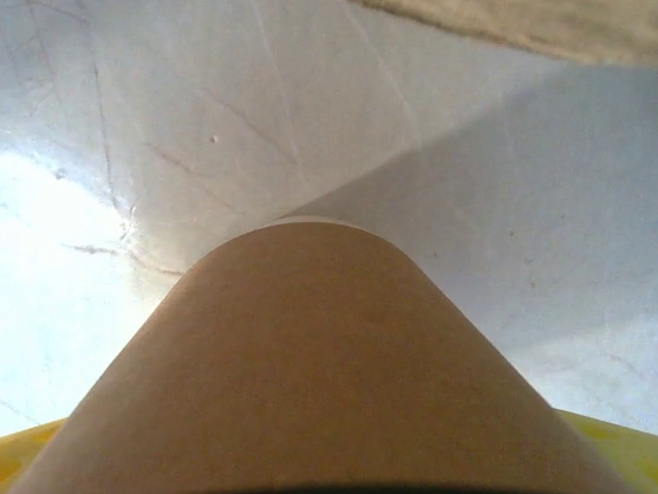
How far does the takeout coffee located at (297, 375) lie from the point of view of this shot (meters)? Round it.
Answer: I'd say 0.05m.
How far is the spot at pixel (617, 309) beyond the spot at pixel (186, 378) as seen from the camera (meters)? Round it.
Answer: The gap is 0.07m.
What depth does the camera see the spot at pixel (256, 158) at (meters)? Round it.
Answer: I'd estimate 0.10m.
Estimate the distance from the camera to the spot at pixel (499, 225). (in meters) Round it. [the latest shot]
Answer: Maybe 0.11m.
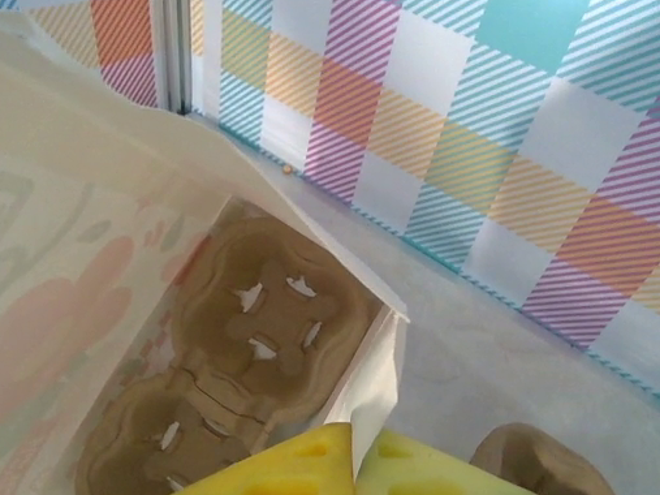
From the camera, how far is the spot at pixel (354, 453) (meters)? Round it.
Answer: Approximately 0.07m.
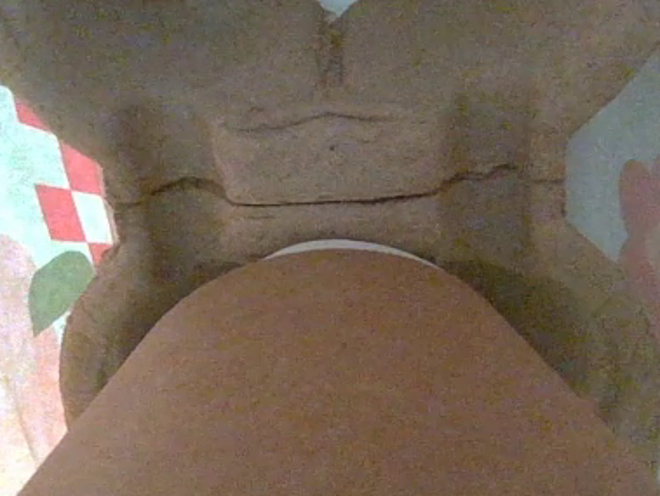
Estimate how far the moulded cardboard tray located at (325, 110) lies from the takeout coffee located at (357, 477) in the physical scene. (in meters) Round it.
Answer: I'd say 0.07m.
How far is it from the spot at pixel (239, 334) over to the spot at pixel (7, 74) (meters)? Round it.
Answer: I get 0.07m.
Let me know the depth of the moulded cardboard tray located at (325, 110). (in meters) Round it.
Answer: I'd say 0.12m.
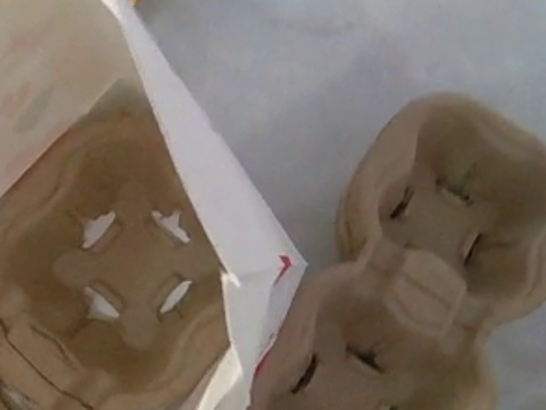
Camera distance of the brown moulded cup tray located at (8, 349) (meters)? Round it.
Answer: The brown moulded cup tray located at (8, 349) sits about 0.29m away.
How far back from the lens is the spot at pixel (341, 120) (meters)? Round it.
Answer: Approximately 0.47m.
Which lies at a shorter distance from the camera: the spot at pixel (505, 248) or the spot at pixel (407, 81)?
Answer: The spot at pixel (505, 248) is nearer.
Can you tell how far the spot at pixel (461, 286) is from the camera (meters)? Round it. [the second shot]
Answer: Around 0.62m.
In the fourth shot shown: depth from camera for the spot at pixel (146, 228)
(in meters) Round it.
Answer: I'd say 0.32m.
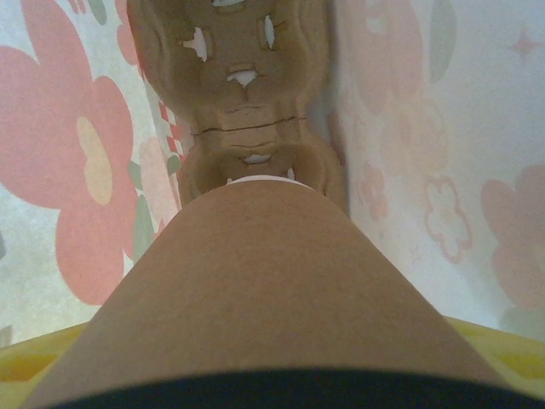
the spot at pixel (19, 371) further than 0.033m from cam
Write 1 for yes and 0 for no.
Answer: 1
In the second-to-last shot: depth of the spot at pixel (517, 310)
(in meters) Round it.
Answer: That's 0.36m.
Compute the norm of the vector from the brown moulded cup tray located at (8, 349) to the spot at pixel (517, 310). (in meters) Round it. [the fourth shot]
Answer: Looks like 0.23m.
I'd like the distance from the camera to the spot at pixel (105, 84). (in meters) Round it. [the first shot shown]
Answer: Looks like 0.09m.
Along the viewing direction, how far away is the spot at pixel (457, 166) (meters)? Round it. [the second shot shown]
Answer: 0.59m from the camera.
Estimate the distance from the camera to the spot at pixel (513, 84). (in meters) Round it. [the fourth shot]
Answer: The spot at pixel (513, 84) sits about 0.51m away.
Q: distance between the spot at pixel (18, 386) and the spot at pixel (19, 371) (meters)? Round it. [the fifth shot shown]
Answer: I get 0.01m.
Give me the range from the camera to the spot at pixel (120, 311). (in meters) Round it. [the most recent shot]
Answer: 0.06m or so.
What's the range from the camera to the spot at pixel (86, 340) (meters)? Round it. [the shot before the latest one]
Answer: Around 0.30m.
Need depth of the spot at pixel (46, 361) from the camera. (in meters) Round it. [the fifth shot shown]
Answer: It's roughly 0.07m from the lens.
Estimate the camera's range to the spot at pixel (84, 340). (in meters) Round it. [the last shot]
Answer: Its depth is about 0.06m.
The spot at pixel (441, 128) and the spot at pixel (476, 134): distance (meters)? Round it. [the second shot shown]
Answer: ~0.04m
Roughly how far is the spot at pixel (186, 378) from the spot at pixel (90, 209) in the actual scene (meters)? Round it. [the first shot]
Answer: About 0.07m apart.
